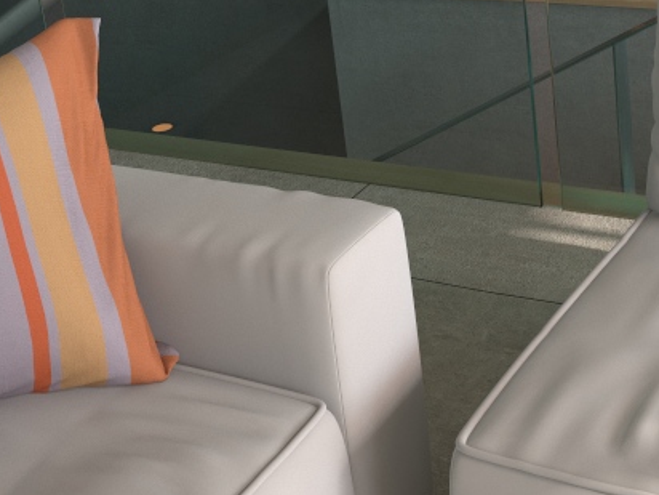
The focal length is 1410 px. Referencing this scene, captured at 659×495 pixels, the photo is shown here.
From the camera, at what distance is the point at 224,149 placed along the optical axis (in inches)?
141

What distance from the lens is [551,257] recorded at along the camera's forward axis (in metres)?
2.95

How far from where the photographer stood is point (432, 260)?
9.86ft

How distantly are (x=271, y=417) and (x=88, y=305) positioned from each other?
27 cm

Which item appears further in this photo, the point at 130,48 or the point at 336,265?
the point at 130,48

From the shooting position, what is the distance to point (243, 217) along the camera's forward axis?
6.28 ft

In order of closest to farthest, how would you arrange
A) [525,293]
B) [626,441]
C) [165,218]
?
[626,441], [165,218], [525,293]

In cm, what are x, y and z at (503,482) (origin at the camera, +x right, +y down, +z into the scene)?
(20, 27, 169)

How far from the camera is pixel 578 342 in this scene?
1.86 meters

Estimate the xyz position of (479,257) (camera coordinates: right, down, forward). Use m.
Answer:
(0.31, 0.02, 2.99)

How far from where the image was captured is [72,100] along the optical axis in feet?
6.13

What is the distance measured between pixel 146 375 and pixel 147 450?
144 mm

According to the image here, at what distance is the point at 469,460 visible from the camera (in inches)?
67.2

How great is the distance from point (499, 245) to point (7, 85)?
144cm

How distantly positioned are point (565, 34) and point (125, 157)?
1.32 metres

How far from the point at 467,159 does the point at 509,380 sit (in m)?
1.44

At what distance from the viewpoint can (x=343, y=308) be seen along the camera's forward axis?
1810 millimetres

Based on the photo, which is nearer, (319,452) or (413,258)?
(319,452)

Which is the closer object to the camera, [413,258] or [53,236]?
[53,236]

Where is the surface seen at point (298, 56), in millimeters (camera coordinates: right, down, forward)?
(-75, -449, 3338)

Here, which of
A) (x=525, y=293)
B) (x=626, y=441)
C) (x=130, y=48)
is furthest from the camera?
(x=130, y=48)

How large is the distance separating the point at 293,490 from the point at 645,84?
1465 mm

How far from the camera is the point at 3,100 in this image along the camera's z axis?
182cm
